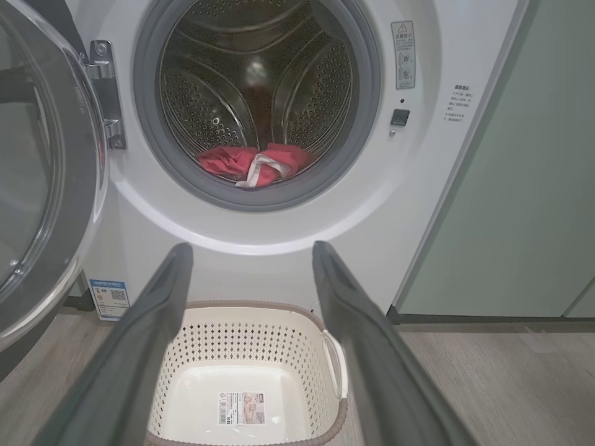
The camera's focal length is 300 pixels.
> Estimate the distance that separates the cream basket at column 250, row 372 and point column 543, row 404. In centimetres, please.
roughly 63.7 cm
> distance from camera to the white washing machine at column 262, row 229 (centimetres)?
The depth is 55.9 cm.
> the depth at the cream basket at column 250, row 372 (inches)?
Its depth is about 24.2 in.
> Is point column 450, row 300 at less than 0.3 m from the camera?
no
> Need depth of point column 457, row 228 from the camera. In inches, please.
The camera is 23.6 in from point column 457, row 228.
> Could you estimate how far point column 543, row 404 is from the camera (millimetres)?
Estimated at 670 mm.
